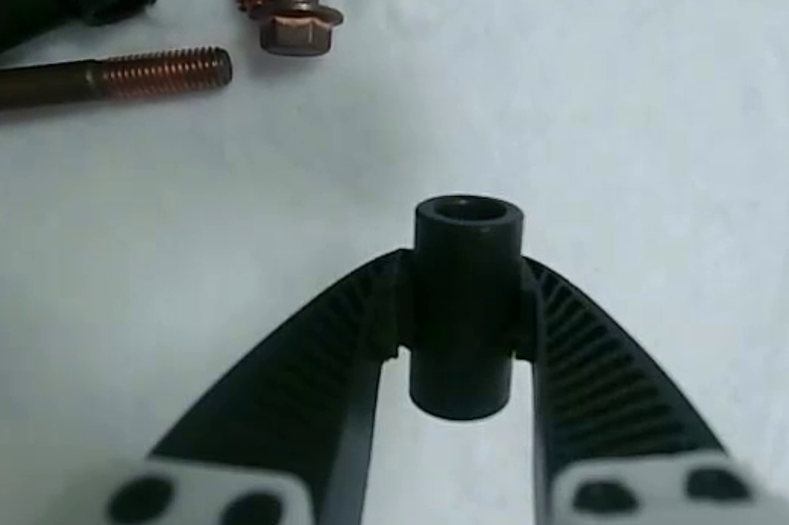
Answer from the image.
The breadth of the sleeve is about 20 millimetres.
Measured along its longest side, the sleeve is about 42 millimetres.
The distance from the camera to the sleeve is 123 millimetres.
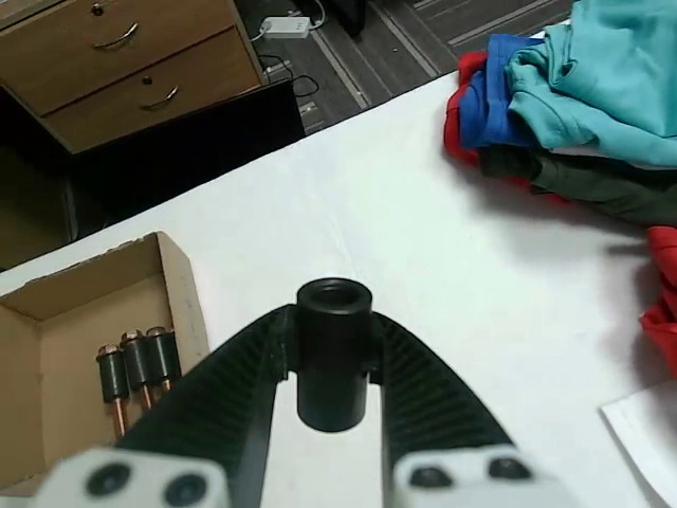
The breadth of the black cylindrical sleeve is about 19 millimetres.
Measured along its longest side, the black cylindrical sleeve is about 44 millimetres.
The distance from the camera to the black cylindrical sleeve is 124 millimetres.
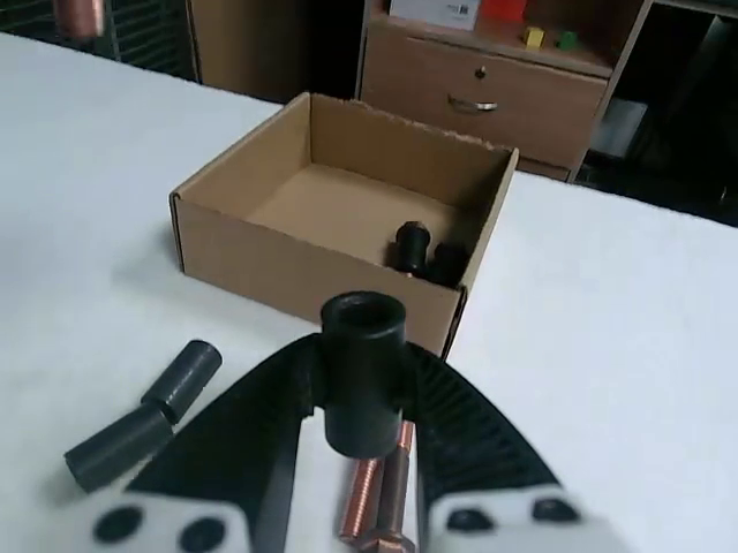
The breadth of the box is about 154 millimetres.
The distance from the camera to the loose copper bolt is 201 millimetres.
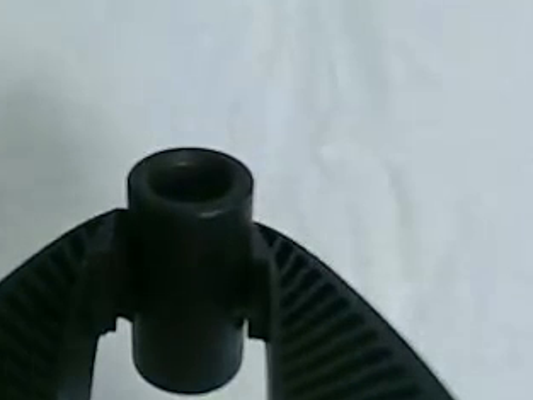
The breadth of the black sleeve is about 22 millimetres.
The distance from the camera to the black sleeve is 125 millimetres.
